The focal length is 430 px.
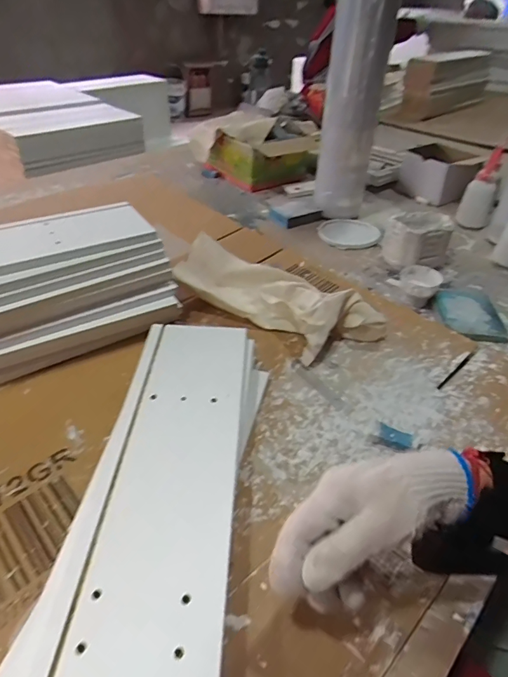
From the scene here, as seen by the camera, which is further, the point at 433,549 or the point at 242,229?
the point at 242,229

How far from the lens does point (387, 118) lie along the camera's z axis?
170.3 centimetres

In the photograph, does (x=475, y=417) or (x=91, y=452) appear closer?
(x=91, y=452)

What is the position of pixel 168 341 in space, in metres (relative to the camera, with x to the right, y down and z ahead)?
(-0.104, 0.004, 0.518)

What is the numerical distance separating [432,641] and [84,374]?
1.524 feet

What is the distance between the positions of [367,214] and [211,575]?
0.884m

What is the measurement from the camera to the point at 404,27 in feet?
7.560

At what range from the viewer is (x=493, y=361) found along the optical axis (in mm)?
591

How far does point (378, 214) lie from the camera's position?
3.300 feet

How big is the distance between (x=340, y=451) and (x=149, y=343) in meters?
0.258

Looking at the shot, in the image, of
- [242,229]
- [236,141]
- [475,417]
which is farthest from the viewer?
[236,141]

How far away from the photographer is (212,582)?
1.027ft

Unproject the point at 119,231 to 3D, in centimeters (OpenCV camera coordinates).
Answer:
(-18.6, -14.7, 58.7)

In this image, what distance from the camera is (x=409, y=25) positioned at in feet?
7.252

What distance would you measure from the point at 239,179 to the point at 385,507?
3.201ft

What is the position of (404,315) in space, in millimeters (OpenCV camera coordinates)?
(237, -36, 670)

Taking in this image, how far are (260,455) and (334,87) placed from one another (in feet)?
2.411

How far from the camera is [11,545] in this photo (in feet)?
1.277

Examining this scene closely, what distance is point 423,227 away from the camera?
0.777 metres

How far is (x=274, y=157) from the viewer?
104.2cm

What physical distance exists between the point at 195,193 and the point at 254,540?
885 mm

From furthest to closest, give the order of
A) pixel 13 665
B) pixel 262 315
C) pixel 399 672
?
pixel 262 315 > pixel 399 672 > pixel 13 665
